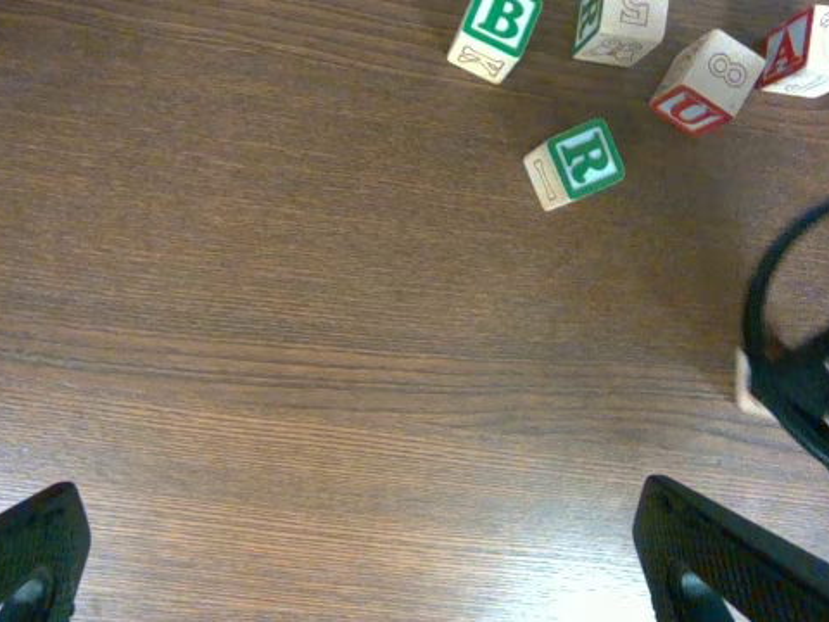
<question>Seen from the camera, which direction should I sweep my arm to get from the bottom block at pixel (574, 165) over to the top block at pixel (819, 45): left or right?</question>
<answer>Right</answer>
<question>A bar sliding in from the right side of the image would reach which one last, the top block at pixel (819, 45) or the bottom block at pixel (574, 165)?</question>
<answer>The bottom block</answer>
